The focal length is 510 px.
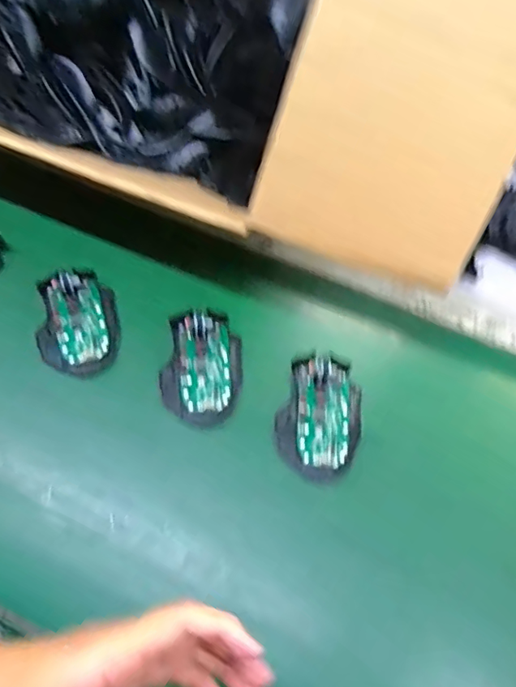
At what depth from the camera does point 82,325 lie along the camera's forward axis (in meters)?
0.49

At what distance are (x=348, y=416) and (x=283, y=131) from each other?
247mm

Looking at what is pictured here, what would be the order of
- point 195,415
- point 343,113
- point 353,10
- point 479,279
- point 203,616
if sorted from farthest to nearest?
1. point 479,279
2. point 195,415
3. point 343,113
4. point 353,10
5. point 203,616

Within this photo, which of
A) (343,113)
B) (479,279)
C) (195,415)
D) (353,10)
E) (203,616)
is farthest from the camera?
(479,279)

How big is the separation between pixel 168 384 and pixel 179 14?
355mm

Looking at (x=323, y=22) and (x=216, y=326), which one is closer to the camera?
(x=323, y=22)

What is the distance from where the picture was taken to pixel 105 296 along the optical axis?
51.3cm

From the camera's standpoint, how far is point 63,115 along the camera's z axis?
1.641ft

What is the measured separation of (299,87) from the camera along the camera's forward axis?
0.38 m

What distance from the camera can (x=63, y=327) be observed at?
48.3 centimetres

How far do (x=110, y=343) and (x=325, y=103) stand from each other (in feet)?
0.92

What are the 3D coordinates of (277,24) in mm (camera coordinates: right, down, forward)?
(17, -284, 454)

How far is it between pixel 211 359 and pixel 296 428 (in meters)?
0.10

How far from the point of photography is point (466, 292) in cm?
54.4

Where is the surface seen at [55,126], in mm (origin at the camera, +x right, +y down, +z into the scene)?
(-199, -213, 502)

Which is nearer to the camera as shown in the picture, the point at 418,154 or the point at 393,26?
the point at 393,26

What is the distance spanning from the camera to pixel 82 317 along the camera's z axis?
1.609ft

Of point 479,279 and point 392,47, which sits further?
point 479,279

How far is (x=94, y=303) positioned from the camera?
50.2cm

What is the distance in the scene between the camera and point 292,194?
41.6 centimetres

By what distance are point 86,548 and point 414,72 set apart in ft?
1.43

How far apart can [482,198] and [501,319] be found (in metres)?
0.19

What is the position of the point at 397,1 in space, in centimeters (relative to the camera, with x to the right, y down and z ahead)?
(9.6, -23.5, 35.0)
